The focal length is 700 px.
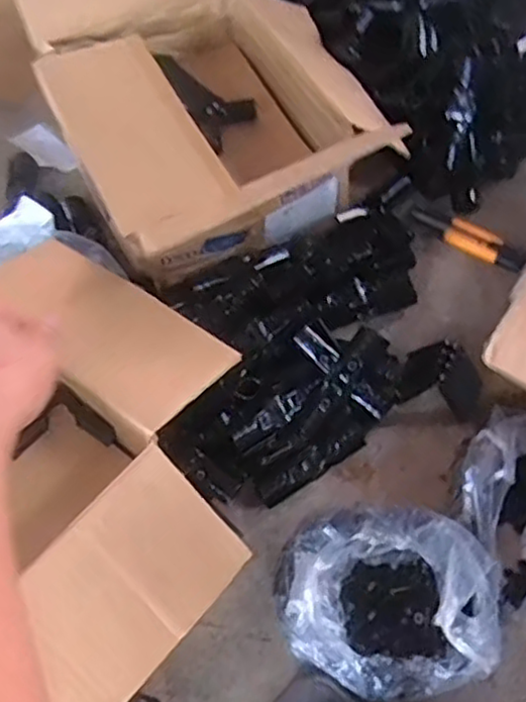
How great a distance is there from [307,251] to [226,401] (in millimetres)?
212

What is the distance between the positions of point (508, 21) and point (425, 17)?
0.355 ft

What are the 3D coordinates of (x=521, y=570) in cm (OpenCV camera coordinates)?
(25.9, 22.0, 71.2)

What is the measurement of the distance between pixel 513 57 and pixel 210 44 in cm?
41.6

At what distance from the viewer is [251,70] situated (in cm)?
96.6

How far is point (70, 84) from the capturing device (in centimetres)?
87.3

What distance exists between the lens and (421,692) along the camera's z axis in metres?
0.639

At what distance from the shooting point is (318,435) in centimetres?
75.5

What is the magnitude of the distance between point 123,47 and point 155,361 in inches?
19.02

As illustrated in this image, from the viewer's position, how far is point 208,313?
789 millimetres

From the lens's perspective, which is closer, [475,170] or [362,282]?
[362,282]

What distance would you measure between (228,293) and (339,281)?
0.130 m

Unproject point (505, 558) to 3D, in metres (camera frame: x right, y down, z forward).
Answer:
(0.246, 0.211, 0.721)

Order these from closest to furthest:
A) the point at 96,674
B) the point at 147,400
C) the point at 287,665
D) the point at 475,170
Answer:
the point at 96,674, the point at 147,400, the point at 287,665, the point at 475,170

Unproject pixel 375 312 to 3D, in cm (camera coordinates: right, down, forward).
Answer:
(13.2, -4.5, 83.0)

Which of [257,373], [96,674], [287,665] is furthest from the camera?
[257,373]

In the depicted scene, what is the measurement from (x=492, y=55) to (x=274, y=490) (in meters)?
0.576

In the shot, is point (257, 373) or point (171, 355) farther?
point (257, 373)

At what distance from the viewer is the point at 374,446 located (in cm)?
78.2

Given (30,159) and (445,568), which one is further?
(30,159)

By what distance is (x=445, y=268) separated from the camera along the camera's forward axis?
889 mm

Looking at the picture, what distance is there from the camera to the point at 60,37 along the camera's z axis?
2.984ft

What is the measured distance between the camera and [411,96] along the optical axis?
2.936 feet
